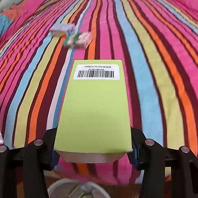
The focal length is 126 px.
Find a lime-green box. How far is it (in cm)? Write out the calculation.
Location: (95, 107)
Endpoints: (60, 111), (128, 111)
Size in the image = 128 - 60 = 68 px
Actual size ≈ 4.9 cm
Depth = focal length × actual size / size in the image = 126 × 4.9 / 68 = 9.1 cm
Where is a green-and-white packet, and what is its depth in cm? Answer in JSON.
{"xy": [78, 39], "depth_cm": 31.0}
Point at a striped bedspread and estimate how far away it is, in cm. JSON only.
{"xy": [153, 66], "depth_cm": 23.4}
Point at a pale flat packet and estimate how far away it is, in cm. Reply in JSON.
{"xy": [62, 30], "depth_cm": 36.1}
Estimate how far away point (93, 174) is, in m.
0.166
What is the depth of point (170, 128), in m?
0.156
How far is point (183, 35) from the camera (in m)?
0.286
